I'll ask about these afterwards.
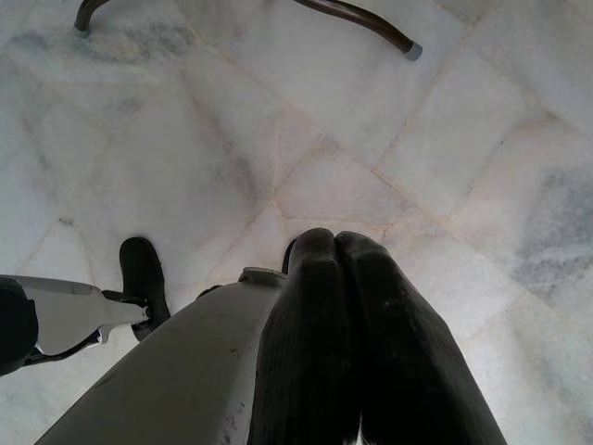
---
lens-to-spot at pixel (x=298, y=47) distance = 658 millimeters
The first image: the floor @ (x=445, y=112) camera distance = 629 millimeters
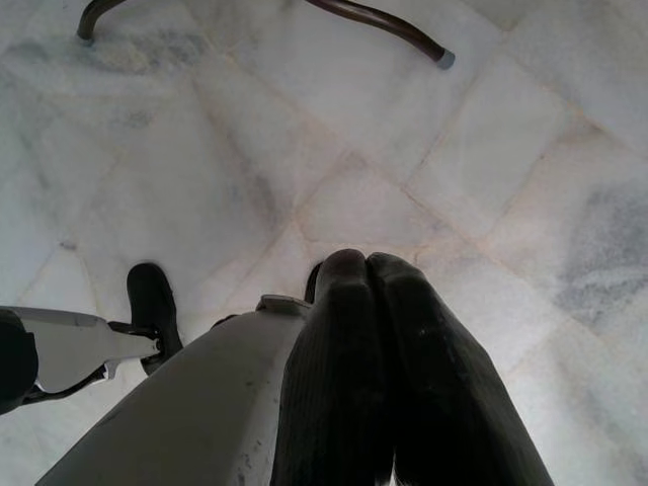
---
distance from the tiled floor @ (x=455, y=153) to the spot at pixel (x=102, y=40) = 642 millimeters
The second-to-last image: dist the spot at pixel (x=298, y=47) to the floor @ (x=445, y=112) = 278 millimeters
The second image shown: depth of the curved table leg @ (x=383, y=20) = 550 millimeters
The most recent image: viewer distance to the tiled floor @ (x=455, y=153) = 636 millimeters
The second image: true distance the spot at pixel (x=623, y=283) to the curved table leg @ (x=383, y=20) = 516 millimeters
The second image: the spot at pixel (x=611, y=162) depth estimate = 613 millimeters
